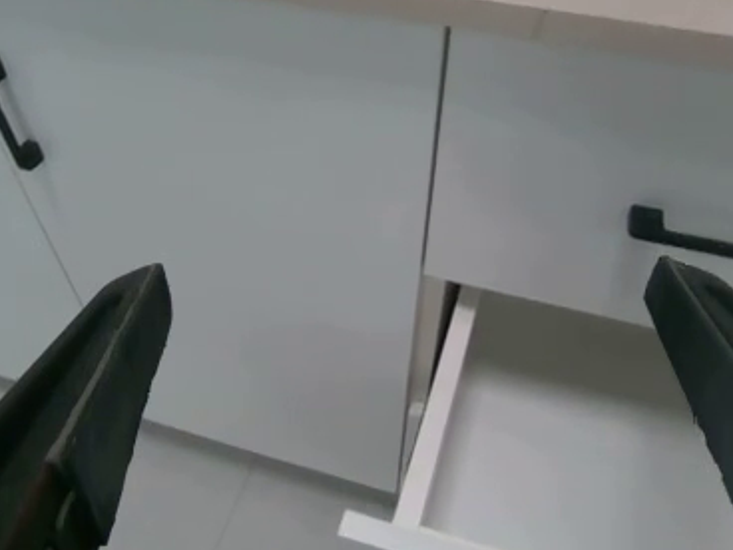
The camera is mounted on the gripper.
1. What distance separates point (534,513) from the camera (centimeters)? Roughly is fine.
~58 centimeters.
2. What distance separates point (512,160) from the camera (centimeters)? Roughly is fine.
~41 centimeters.
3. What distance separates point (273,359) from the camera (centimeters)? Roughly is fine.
~67 centimeters.
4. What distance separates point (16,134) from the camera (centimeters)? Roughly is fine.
~53 centimeters.
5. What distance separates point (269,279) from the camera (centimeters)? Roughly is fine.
~58 centimeters.
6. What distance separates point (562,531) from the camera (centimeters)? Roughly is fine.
~57 centimeters.
